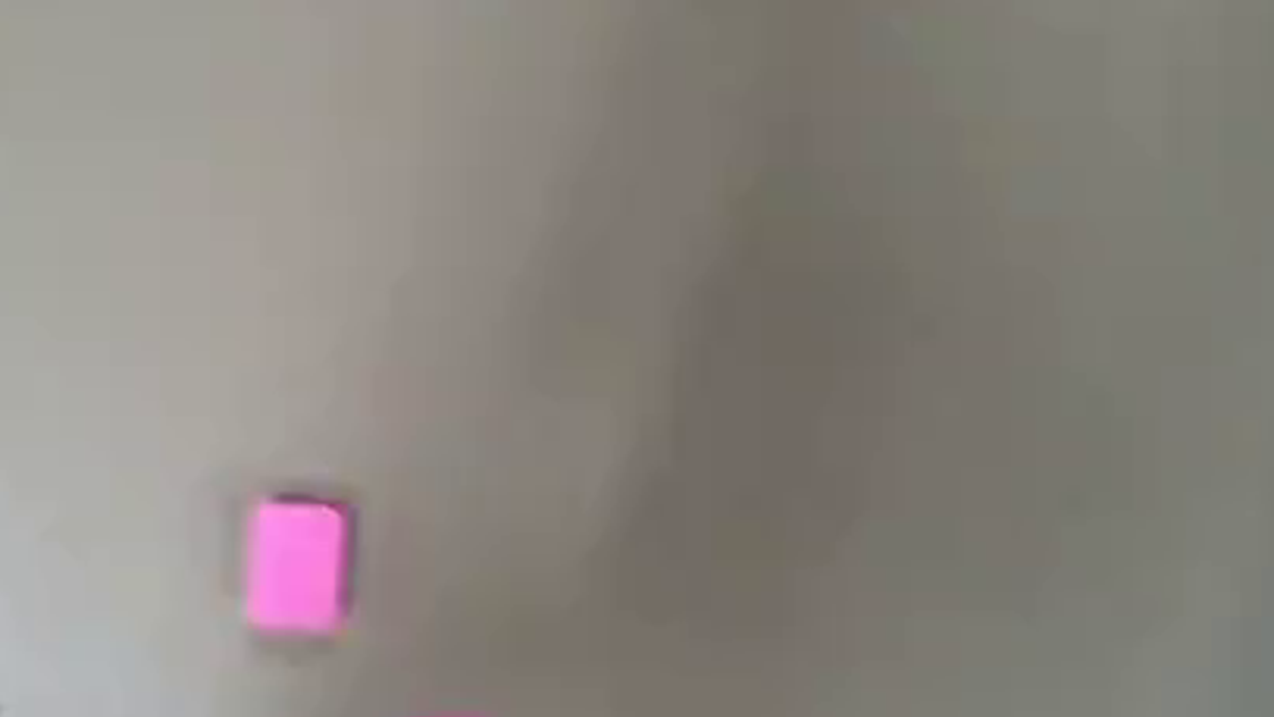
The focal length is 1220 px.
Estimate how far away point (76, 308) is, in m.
0.318
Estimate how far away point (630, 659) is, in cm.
34.1
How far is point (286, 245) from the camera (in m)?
0.324
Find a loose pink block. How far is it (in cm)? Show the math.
Pixel: (295, 565)
Endpoints: (297, 496), (297, 637)
Size in pixels = 637 − 496 = 141 px
Real size ≈ 3.7 cm
Depth = focal length × real size ÷ size in pixels = 1220 × 3.7 ÷ 141 = 32.0 cm
